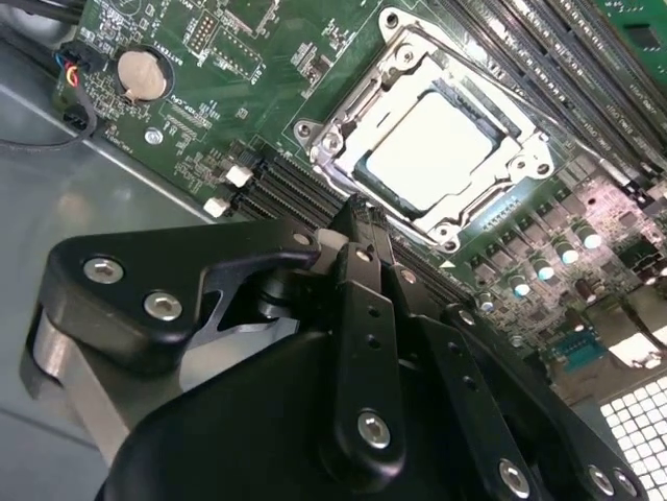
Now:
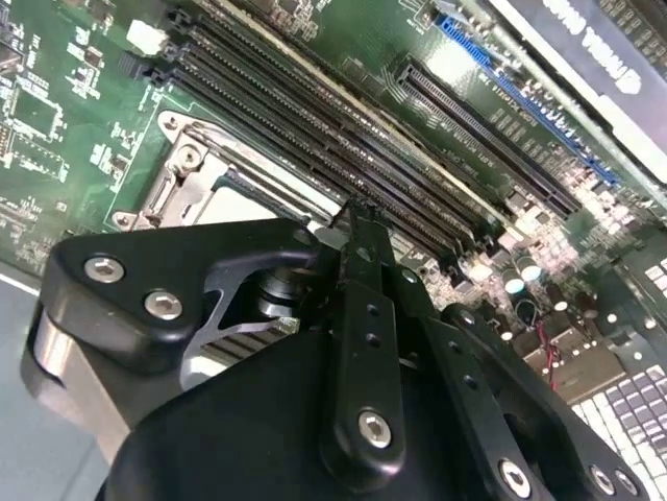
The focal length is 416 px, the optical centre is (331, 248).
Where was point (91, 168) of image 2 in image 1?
[288, 70]
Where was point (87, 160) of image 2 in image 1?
[287, 60]
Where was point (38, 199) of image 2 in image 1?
[219, 104]
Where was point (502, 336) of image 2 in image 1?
[665, 271]
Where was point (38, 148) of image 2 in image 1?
[239, 45]
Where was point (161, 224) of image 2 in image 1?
[350, 134]
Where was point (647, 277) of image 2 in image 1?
out of view
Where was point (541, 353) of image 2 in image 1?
out of view
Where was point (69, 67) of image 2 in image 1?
out of view
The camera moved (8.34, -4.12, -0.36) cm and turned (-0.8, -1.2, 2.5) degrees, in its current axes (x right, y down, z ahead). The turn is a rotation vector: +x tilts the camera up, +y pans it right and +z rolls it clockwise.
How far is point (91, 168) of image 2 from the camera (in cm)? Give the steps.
Match in image 1: (288, 70)
Lens distortion: small
With the camera's turn undone = (288, 70) rotated by (0.8, 1.2, -2.5) degrees = (289, 65)
Disparity in x = 289 − 91 = 198 px
Pixels from centre = 289 − 331 = -42 px
Depth = (focal length × move right − pixels from centre × move ahead) ÷ disparity = (416 × 8.34 − (-42) × (-0.36)) ÷ 198 = (3469.44 − 15.12) ÷ 198 = 3454.32 ÷ 198 = 17.4 cm
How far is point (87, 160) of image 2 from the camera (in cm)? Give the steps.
Match in image 1: (287, 60)
Lens distortion: small
With the camera's turn undone = (287, 60) rotated by (0.8, 1.2, -2.5) degrees = (287, 55)
Disparity in x = 287 − 87 = 200 px
Pixels from centre = 287 − 331 = -44 px
Depth = (focal length × move right − pixels from centre × move ahead) ÷ disparity = (416 × 8.34 − (-44) × (-0.36)) ÷ 200 = (3469.44 − 15.84) ÷ 200 = 3453.6 ÷ 200 = 17.3 cm
